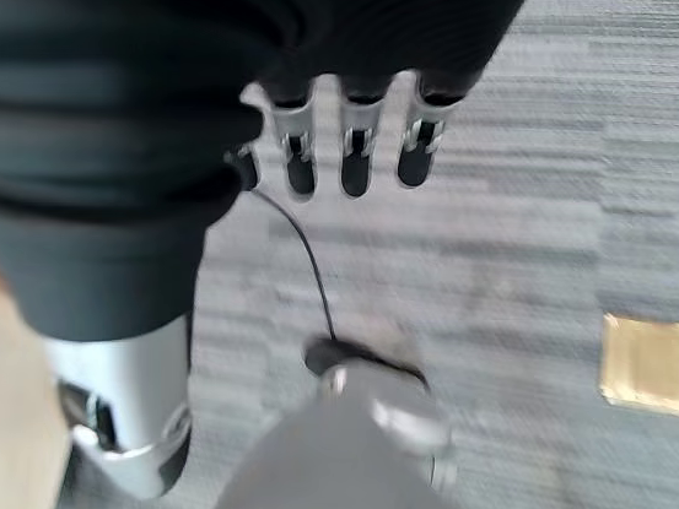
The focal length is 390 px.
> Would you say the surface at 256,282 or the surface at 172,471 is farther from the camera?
the surface at 256,282
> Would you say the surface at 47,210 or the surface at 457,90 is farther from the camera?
the surface at 457,90
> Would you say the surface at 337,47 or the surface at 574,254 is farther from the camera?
the surface at 574,254
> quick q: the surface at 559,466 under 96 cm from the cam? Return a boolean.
true
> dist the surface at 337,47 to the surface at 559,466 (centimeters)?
61.0 cm
